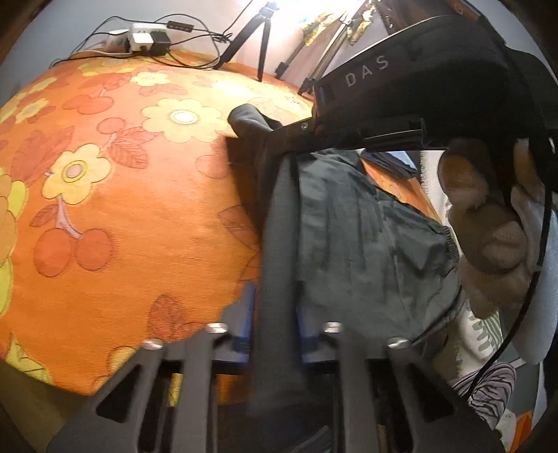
Prompt: Which sits closer to the camera, the pants at pixel (366, 237) or point (309, 260), in this frame?
Response: point (309, 260)

Prompt: Which sits closer to the camera, point (204, 194) or point (270, 281), in this frame?
Response: point (270, 281)

Prompt: Which sits closer to the camera, point (222, 146) or point (406, 211), in this frame?
Response: point (222, 146)

Prompt: Distance of point (115, 128) from the lens (meters)? A rough figure will do.
Response: 0.15

Prompt: Using depth, how far is the pants at pixel (366, 237) from point (115, 128) (meters)? A rough figure will do.
Response: 0.29

